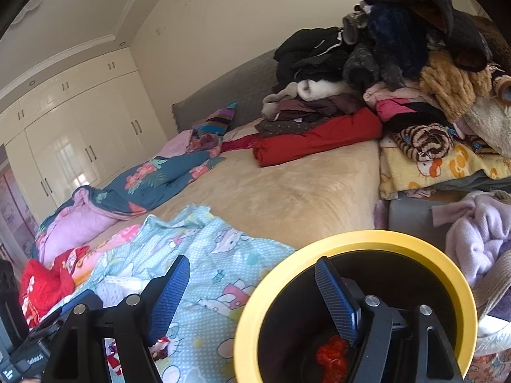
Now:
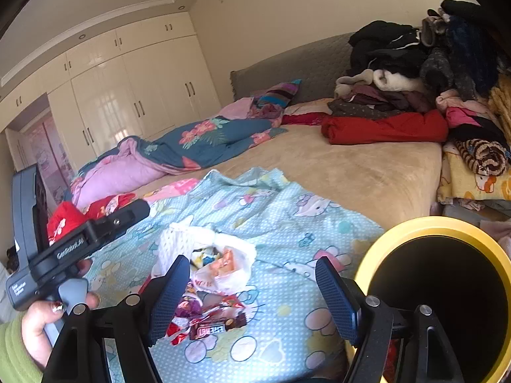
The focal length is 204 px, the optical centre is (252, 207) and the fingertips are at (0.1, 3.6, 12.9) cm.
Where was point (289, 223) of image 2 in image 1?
[206, 261]
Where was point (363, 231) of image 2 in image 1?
[270, 260]
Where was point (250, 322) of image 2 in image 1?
[174, 354]
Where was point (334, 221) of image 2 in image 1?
[243, 254]
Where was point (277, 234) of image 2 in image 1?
[196, 273]
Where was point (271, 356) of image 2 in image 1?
[194, 382]
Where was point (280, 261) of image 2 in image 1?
[195, 299]
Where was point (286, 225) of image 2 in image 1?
[203, 263]
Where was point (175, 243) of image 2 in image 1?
[108, 294]
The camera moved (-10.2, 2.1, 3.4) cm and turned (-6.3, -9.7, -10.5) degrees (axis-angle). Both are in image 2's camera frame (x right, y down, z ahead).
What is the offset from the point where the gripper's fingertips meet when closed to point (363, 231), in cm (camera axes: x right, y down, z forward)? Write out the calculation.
In image 1: (270, 260)
Lens distortion: too large to triangulate
Depth ≈ 28.1 cm
Right of the camera ≈ 17.1 cm
Down from the camera ≈ 3.8 cm
From the fingertips = (right, down, depth) − fingertips = (17.1, 3.8, 28.1) − (0.1, 3.6, 12.9) = (17.0, 0.2, 15.2) cm
Would the fingertips close on that exact spot? no
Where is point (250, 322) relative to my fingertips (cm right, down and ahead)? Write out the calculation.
In image 1: (174, 354)
Lens distortion: too large to triangulate
Depth ≈ 22.0 cm
Right of the camera ≈ -0.3 cm
Down from the camera ≈ 14.0 cm
From the fingertips = (right, down, depth) − fingertips = (-0.3, 14.0, 22.0) − (0.1, 3.6, 12.9) = (-0.4, 10.4, 9.1) cm
Would the fingertips close on that exact spot? no
